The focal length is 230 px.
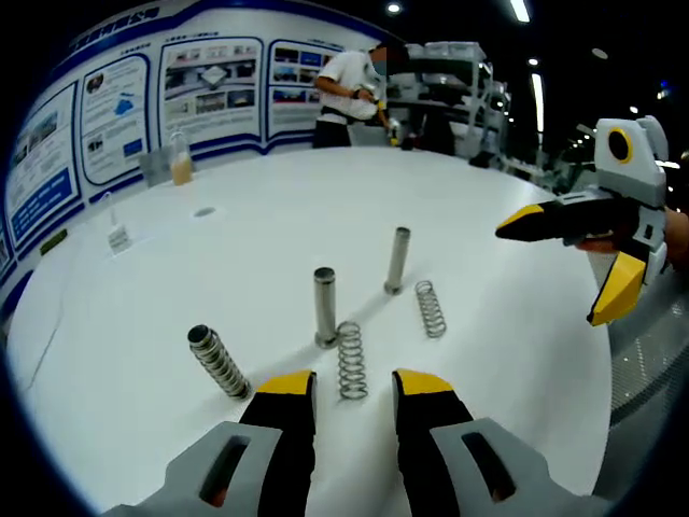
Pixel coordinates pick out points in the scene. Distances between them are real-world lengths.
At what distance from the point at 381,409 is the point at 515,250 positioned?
0.998 feet

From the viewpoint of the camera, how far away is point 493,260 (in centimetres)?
25.1

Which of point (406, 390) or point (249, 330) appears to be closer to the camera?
point (406, 390)

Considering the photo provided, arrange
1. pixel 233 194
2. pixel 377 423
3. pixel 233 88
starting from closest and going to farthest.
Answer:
pixel 377 423 < pixel 233 194 < pixel 233 88

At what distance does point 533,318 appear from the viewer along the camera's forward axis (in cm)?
16.7

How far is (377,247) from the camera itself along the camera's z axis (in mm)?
261

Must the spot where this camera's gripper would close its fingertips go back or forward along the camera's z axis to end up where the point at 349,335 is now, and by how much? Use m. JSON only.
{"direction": "forward", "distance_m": 0.041}

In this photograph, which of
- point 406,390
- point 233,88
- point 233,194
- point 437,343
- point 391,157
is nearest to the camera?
point 406,390

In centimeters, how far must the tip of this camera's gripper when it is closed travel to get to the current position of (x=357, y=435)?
3.8

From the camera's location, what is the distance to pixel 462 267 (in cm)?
23.4

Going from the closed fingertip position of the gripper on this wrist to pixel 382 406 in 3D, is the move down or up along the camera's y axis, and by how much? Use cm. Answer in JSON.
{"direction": "down", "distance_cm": 2.4}

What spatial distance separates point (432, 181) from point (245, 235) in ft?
1.697

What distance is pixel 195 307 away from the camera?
6.48 inches

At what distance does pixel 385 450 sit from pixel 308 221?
28.2cm

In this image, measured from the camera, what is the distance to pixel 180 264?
214 mm

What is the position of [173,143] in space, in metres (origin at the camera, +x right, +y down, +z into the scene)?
(-0.543, -0.370, 0.471)

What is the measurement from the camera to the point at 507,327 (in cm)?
16.0

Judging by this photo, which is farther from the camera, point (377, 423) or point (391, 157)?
point (391, 157)

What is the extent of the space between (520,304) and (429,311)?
0.114 m

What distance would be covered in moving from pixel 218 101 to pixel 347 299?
215.4 cm

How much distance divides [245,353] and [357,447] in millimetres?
95

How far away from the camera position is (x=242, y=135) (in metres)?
1.696

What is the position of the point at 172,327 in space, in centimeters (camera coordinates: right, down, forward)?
(-14.8, 5.3, 14.2)

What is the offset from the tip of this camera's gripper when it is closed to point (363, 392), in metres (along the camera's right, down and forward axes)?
(0.004, 0.017, 0.003)

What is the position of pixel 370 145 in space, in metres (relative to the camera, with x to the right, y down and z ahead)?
(0.135, -0.770, 1.348)

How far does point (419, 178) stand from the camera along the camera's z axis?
594 mm

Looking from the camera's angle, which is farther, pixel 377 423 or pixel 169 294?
pixel 169 294
